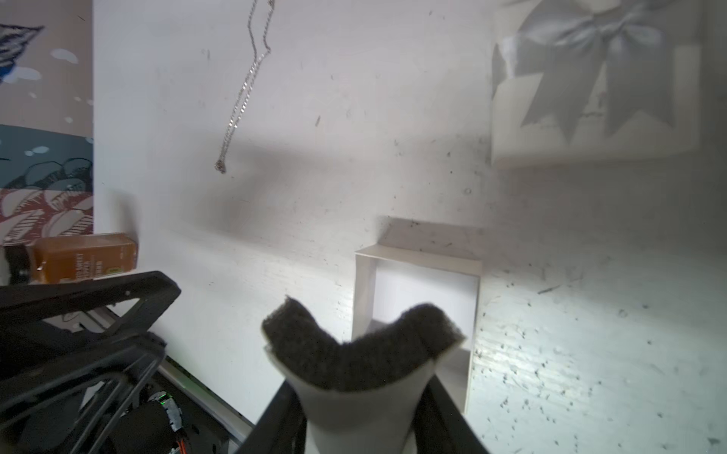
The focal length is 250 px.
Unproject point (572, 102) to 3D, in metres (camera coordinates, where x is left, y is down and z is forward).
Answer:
(-0.096, -0.051, 0.116)

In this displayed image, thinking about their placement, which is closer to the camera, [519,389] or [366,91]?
[519,389]

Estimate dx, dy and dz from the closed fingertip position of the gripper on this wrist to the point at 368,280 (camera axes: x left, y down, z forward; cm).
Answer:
(-0.5, -1.1, 9.7)

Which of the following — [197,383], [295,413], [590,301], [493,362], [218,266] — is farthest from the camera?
[197,383]

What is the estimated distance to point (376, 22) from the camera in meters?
0.179

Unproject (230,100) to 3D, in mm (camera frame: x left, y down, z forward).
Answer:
(128, -113, 250)

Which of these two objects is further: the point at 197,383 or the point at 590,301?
the point at 197,383

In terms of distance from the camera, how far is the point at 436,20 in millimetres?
161

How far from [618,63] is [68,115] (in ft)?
2.192

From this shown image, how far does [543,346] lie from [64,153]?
67.3 cm

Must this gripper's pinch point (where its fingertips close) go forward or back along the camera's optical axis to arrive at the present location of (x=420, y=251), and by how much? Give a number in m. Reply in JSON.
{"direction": "forward", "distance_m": 0.078}

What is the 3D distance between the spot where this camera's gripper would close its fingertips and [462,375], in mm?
102

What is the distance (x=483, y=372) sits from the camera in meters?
0.160

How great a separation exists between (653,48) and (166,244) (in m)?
0.430

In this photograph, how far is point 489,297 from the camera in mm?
156

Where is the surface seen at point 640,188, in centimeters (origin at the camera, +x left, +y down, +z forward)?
(-13.6, -1.6, 12.4)

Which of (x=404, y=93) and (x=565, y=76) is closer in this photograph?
(x=565, y=76)

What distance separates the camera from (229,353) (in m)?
0.273

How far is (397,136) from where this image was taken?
6.94 inches

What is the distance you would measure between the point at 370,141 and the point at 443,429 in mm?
161

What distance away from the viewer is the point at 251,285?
25.1cm

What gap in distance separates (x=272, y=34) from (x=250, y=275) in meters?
0.206

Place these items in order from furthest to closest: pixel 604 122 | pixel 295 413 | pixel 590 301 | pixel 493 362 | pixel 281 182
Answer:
pixel 281 182
pixel 493 362
pixel 590 301
pixel 604 122
pixel 295 413

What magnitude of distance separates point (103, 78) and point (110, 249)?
0.238 meters

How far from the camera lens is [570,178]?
136mm

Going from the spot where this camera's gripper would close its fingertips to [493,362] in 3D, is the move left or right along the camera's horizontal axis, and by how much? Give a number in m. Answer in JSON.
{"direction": "right", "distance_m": 0.081}

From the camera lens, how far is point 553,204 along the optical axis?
0.139 meters
